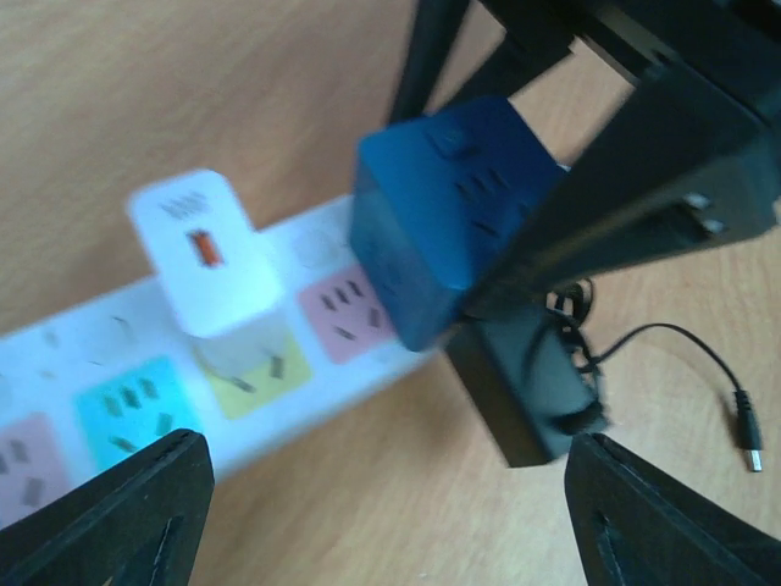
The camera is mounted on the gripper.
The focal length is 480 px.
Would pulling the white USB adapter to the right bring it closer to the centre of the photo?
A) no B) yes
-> B) yes
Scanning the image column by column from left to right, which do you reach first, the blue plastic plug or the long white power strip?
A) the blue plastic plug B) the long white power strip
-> B) the long white power strip
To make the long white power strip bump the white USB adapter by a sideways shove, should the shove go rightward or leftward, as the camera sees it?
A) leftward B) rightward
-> B) rightward
